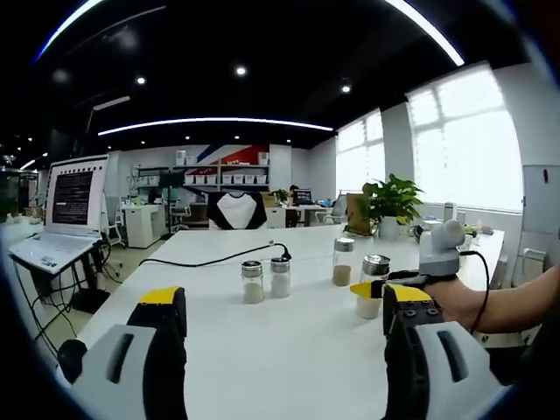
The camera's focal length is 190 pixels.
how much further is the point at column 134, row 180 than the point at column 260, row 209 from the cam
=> 2.79 m
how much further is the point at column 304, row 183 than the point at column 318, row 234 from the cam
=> 4.70 m
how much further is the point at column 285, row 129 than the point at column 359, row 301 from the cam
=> 4.59 m
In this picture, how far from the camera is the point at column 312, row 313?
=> 0.33 m
